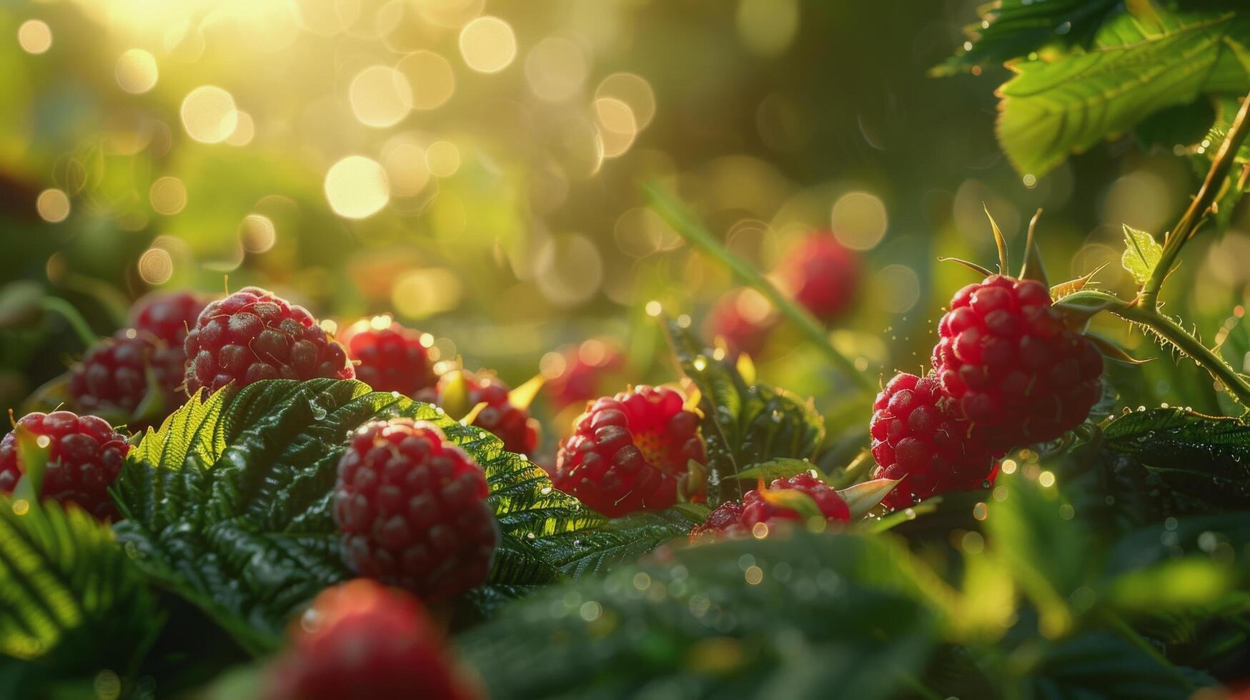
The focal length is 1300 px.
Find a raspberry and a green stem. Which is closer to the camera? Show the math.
Raspberry: at (414, 509), depth ~ 13.6 cm
Green stem: at (752, 278), depth ~ 21.5 cm
Depths: 13.6 < 21.5
Answer: raspberry
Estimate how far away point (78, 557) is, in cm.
13.0
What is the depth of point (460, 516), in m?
0.138
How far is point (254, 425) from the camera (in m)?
0.152
